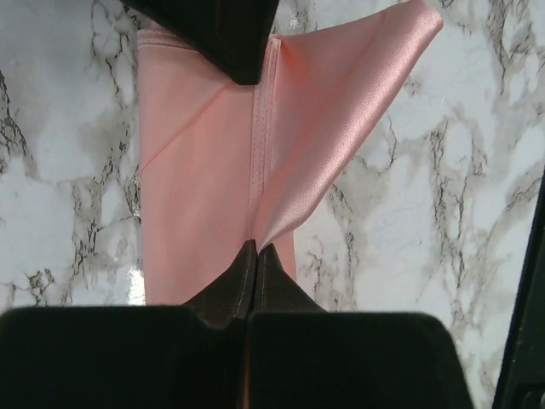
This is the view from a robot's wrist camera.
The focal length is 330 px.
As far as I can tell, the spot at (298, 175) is 15.6 cm from the camera.
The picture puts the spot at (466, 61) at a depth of 23.2 cm.
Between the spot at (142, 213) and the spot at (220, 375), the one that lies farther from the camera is the spot at (142, 213).
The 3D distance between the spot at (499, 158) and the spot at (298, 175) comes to 19.2 cm.
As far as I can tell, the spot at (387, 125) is 22.2 cm from the camera.
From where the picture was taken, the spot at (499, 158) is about 25.5 cm away.
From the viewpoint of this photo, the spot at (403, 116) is 22.4 cm away.
